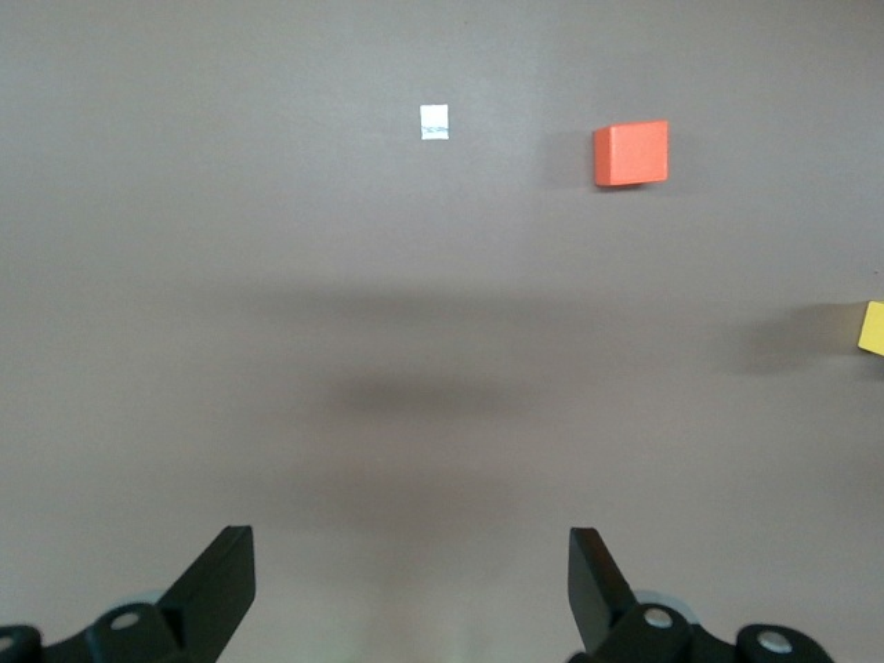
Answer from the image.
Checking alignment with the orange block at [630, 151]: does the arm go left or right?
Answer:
Right
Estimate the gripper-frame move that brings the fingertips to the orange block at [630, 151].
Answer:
16.5 cm right, then 19.4 cm up, then 30.4 cm forward
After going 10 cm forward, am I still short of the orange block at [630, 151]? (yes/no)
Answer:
Yes
